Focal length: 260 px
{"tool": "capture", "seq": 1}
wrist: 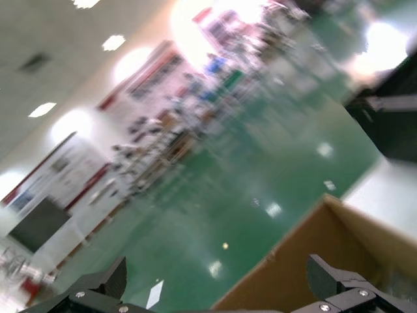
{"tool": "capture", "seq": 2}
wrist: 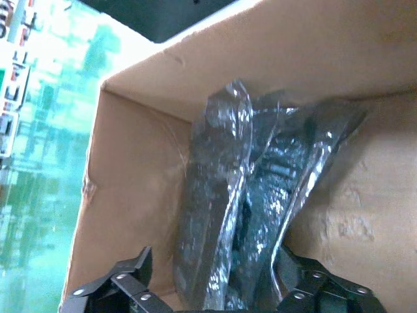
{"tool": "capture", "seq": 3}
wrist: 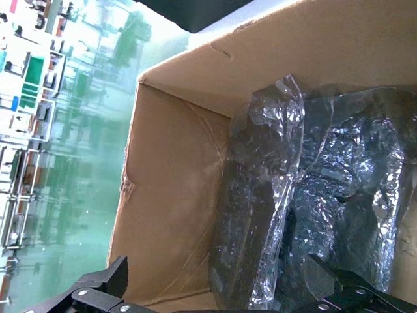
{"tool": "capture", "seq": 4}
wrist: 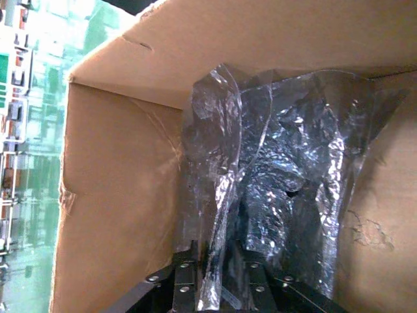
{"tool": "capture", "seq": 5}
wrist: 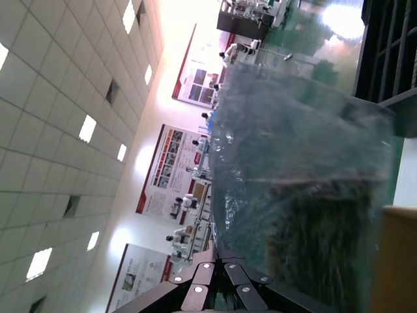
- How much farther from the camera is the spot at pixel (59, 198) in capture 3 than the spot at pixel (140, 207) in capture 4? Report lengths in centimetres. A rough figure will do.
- 386 centimetres
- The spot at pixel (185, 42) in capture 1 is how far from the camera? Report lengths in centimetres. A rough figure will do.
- 637 centimetres
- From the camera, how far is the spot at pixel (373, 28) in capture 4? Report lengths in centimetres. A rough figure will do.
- 11 centimetres
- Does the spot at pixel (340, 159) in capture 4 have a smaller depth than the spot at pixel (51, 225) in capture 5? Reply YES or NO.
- YES
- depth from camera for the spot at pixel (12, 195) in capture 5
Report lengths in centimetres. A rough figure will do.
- 379 centimetres
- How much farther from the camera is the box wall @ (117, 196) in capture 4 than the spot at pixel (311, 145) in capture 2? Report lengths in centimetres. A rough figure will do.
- 5 centimetres
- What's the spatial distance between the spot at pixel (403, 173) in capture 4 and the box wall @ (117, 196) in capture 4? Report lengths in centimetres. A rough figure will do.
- 23 centimetres
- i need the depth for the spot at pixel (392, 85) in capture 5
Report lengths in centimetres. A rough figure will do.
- 51 centimetres
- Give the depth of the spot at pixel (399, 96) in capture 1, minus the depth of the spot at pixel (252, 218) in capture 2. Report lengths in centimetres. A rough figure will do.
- 24 centimetres
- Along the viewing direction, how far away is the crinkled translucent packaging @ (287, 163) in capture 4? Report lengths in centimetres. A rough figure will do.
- 19 centimetres
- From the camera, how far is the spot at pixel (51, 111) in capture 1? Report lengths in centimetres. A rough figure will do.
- 638 centimetres
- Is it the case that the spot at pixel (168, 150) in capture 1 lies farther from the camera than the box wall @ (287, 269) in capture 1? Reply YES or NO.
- YES
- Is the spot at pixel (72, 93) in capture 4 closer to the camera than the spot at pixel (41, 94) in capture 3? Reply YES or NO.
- YES
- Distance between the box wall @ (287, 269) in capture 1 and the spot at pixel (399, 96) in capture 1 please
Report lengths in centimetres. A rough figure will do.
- 36 centimetres
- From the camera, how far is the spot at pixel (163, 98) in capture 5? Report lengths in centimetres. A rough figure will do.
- 827 centimetres
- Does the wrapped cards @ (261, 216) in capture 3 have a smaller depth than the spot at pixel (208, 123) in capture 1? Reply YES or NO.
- YES
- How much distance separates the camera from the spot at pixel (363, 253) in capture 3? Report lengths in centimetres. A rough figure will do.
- 18 centimetres
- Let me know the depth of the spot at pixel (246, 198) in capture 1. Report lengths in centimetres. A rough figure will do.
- 266 centimetres
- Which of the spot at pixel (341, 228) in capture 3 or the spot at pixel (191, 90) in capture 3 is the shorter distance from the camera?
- the spot at pixel (341, 228) in capture 3
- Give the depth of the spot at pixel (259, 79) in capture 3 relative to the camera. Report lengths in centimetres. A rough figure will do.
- 22 centimetres
